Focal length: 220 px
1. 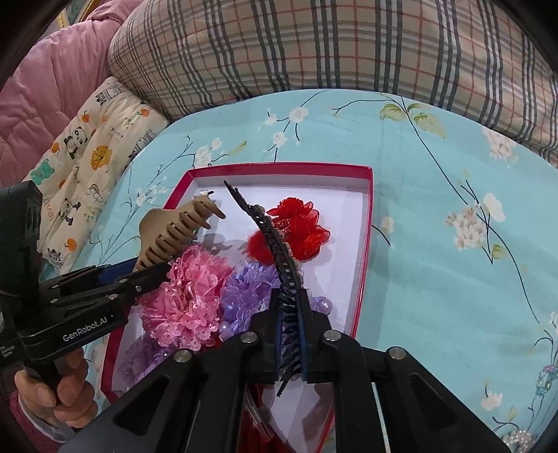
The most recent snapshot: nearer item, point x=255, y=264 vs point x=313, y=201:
point x=255, y=264
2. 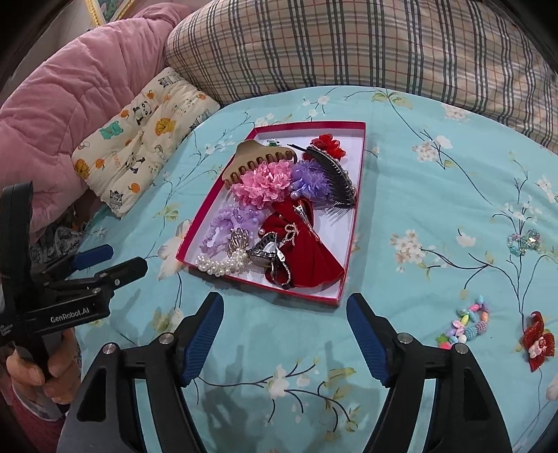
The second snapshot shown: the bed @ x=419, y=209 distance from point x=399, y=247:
2.5 inches
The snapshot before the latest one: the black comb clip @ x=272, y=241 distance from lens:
5.4 inches
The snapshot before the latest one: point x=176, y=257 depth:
6.5 inches
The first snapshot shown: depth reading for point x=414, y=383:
2.0 inches
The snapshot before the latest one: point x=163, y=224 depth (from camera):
6.3 inches
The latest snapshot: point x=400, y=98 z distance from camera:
11.7 inches
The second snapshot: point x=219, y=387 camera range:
6.4 inches
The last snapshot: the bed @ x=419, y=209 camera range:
8.9 inches
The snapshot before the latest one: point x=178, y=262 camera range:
6.4 inches
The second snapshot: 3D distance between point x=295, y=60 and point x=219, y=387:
22.9 inches
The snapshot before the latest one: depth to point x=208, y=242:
8.1 inches
